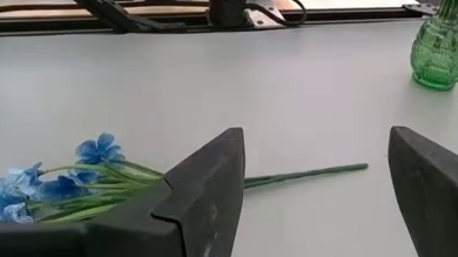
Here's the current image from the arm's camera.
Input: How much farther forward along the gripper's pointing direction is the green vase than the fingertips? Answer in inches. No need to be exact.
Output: 13 inches
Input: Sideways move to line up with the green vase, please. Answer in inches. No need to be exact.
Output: right: 7 inches
